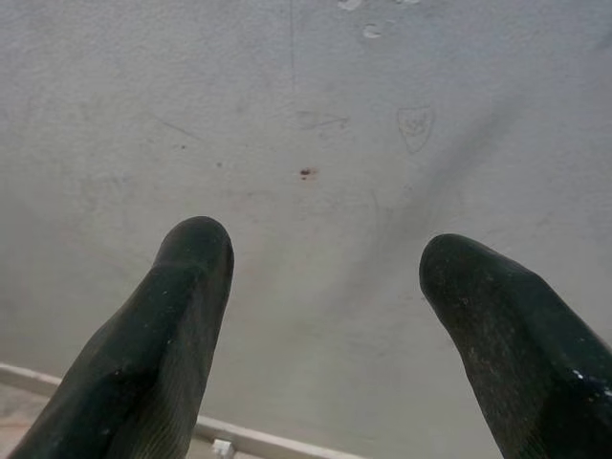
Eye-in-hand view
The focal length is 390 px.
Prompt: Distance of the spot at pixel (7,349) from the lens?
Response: The depth is 33.2 inches.

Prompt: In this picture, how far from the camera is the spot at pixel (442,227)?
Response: About 15.4 inches.

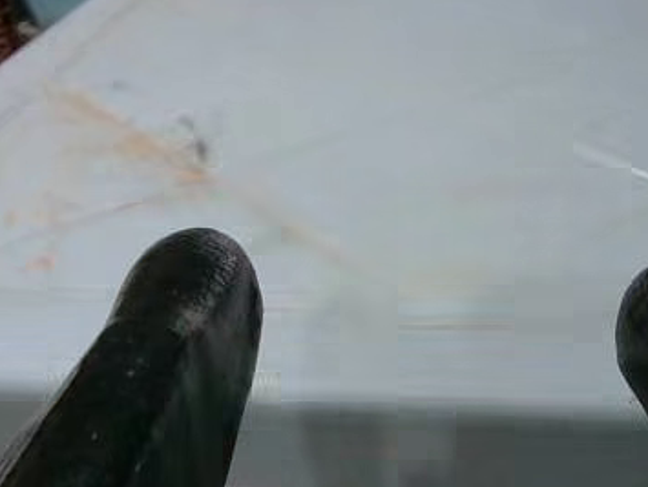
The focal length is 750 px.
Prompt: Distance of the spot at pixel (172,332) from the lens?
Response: The depth is 3.0 inches.

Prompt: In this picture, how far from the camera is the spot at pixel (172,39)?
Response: About 16.3 inches.

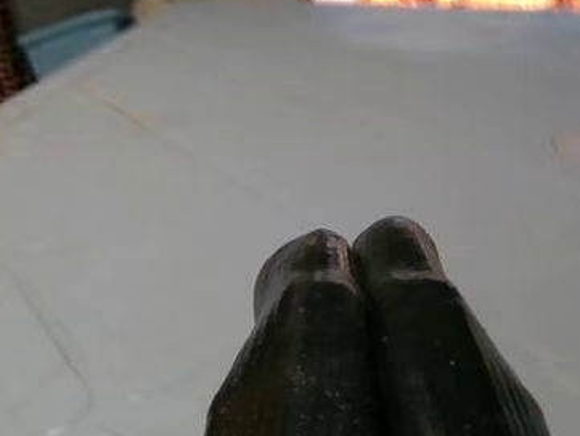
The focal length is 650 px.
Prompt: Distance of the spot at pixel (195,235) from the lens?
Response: The depth is 11.2 inches.

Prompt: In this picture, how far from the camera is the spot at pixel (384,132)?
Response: About 14.9 inches.

